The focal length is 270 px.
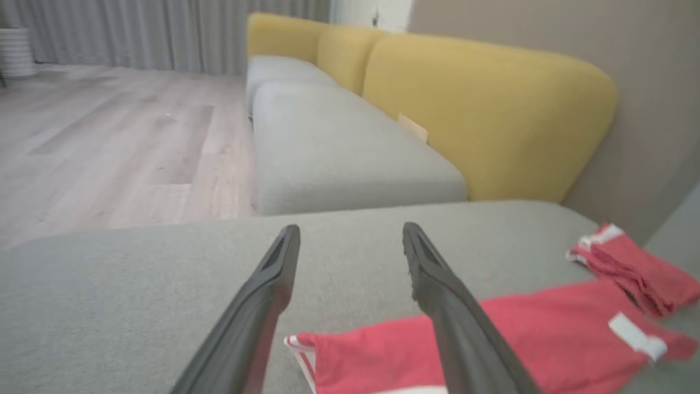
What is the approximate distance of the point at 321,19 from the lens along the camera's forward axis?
316.2cm

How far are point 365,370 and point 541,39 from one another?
3.874ft

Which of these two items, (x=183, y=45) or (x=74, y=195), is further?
(x=183, y=45)

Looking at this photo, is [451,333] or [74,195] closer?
[451,333]

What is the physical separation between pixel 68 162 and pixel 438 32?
188.1cm

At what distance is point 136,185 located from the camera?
105.4 centimetres

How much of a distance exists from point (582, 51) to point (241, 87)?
108.23 inches

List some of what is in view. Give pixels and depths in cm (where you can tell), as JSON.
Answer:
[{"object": "white band", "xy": [607, 234]}, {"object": "yellow backrest", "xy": [481, 109], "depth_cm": 77.9}]

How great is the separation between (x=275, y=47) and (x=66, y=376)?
2.776m

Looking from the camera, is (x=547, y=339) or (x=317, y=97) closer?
(x=547, y=339)

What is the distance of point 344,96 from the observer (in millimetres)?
1309

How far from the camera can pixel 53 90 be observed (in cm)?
188.5

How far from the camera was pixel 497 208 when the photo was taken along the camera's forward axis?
57.2 centimetres

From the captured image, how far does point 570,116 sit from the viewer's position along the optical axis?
63.5cm

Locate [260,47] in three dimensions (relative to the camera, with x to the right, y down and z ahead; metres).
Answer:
(-0.811, -1.467, 2.403)

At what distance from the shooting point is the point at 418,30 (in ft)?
5.145

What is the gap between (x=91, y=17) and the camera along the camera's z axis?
8.189 ft

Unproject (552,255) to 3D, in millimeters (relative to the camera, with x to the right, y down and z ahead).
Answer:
(330, 77, 426)
